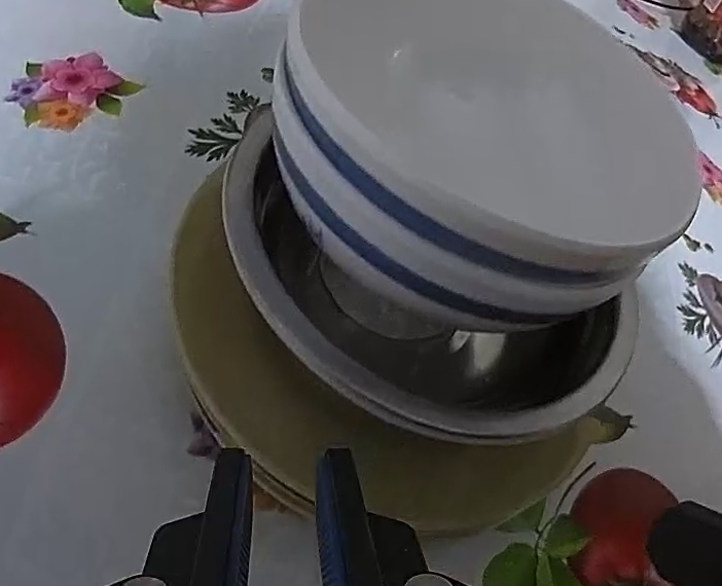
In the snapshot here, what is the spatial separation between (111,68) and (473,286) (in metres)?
0.215

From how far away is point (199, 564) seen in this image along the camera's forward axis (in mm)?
83

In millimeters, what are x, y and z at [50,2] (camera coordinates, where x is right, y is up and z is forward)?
(-158, 156, 279)

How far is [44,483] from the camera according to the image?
16.0 centimetres

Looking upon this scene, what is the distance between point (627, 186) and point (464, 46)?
60 mm

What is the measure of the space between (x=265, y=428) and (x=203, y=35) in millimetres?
221

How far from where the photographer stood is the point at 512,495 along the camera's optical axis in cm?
16.9

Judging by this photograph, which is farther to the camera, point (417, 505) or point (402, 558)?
point (417, 505)

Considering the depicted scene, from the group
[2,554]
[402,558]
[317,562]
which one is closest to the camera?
[402,558]

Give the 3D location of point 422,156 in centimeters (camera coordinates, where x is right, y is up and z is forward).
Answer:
(1.2, 2.6, 12.1)

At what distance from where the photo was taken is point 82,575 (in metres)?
0.149

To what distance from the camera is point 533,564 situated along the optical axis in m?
0.194

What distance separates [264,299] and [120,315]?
3.04 inches

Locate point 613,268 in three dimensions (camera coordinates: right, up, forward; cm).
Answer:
(5.4, 0.5, 12.7)

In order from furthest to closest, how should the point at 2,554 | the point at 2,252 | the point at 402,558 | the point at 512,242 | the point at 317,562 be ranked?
the point at 2,252, the point at 317,562, the point at 2,554, the point at 512,242, the point at 402,558

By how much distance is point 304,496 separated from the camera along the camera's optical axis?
15.5 centimetres

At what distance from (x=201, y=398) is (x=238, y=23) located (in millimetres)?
228

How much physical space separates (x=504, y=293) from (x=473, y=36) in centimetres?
8.0

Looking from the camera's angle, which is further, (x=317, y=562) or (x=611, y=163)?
(x=317, y=562)

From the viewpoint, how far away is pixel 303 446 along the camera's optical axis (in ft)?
0.519

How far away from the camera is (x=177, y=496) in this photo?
0.171 m

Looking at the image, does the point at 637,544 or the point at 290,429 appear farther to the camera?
the point at 637,544

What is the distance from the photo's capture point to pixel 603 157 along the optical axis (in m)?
0.147
